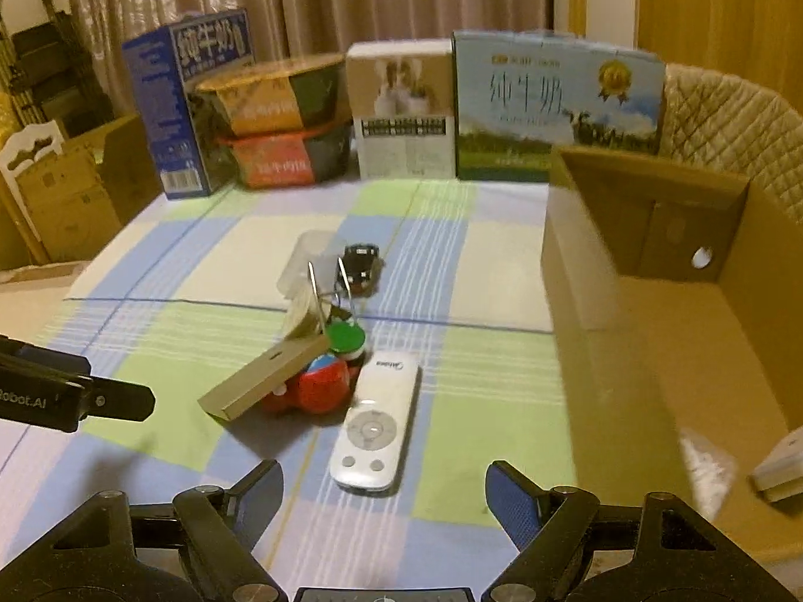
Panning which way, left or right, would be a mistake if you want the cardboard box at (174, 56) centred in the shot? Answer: Right.
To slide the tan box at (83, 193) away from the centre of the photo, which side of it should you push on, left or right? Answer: Right.
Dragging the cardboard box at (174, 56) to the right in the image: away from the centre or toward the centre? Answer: Toward the centre.
